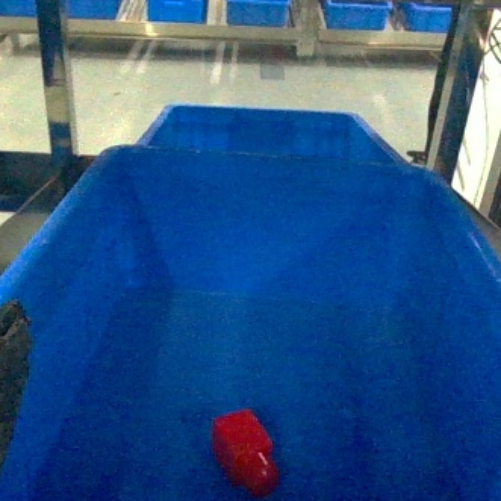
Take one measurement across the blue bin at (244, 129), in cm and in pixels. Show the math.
Physical size ~ 33.8 cm
Endpoints: (153, 123), (382, 139)
Size in pixels = sqrt((382 - 153)**2 + (139 - 123)**2) = 230 px
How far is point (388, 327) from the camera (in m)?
0.619
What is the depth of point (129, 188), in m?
0.614
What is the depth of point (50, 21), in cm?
99.0
